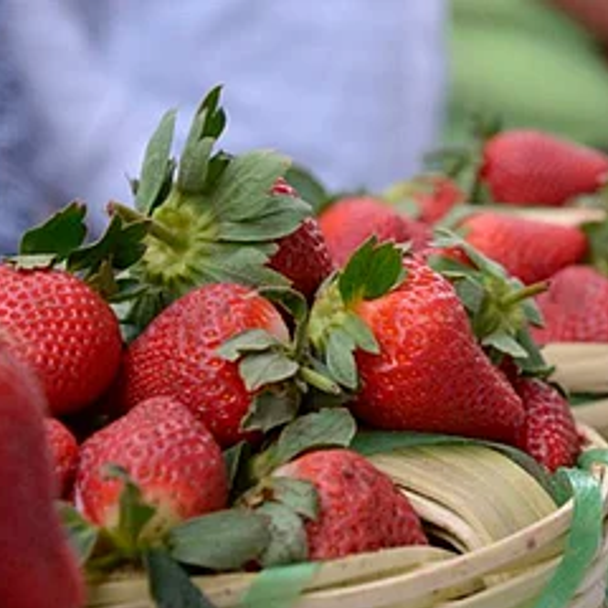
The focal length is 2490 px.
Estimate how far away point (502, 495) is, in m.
0.467
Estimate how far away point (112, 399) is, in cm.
48.7
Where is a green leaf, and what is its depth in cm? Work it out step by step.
Pixel: (201, 143)
Opposite edges: (188, 191), (216, 87)
Span in pixels = √((216 - 188)² + (191 - 87)²) = 108 px
Physical span ≈ 2.1 cm
Distance = focal length × physical span / span in pixels = 2490 × 2.1 / 108 = 48.4 cm
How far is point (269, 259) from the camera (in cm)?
49.6
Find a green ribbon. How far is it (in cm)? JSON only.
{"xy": [568, 563], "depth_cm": 46.0}
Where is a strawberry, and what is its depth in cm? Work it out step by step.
Pixel: (409, 350)
Opposite edges: (338, 277), (510, 439)
Span in pixels = √((510 - 338)² + (439 - 277)²) = 236 px
Physical span ≈ 4.6 cm
Distance = focal length × physical span / span in pixels = 2490 × 4.6 / 236 = 48.5 cm
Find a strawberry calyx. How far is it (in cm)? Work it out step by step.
Pixel: (203, 216)
Opposite edges: (135, 325), (257, 150)
Span in pixels = √((257 - 135)² + (325 - 150)²) = 213 px
Physical span ≈ 4.2 cm
Distance = focal length × physical span / span in pixels = 2490 × 4.2 / 213 = 49.1 cm
